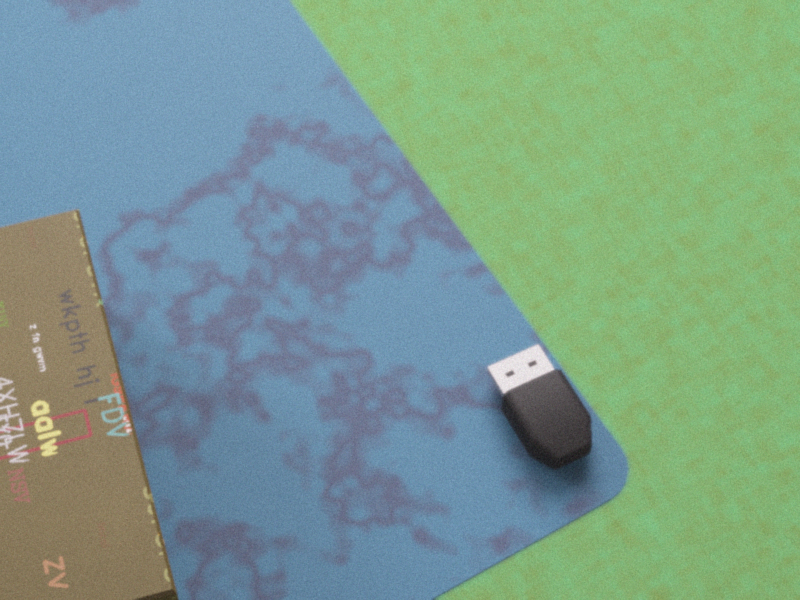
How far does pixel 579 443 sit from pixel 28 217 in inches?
6.07

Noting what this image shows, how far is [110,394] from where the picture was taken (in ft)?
1.372

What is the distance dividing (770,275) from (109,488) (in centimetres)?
103.0

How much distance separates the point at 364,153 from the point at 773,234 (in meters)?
0.936

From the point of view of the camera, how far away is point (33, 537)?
40.0 cm

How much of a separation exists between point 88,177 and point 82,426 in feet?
0.351

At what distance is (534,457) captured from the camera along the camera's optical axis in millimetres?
456

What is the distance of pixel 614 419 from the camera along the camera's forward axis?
131.8 centimetres

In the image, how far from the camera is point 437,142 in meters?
1.442

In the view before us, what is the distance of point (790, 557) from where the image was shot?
126.4 centimetres

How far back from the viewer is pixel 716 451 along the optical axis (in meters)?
1.305

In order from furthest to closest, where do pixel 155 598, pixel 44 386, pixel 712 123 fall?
pixel 712 123
pixel 44 386
pixel 155 598

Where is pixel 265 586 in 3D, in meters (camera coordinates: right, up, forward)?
(-0.031, -0.066, 0.441)

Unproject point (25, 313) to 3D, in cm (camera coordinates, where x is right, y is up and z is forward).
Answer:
(-8.3, -0.3, 42.9)

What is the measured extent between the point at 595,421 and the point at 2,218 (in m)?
0.160

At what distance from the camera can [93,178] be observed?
1.647 ft

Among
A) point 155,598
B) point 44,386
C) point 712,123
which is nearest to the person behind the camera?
point 155,598

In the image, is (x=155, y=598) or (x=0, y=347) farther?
(x=0, y=347)

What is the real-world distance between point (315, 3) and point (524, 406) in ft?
3.585

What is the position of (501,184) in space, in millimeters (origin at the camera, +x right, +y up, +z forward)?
(75, 85, 1422)

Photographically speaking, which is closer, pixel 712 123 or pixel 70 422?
pixel 70 422

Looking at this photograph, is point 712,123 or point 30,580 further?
point 712,123

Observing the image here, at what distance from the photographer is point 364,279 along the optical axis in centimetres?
48.6
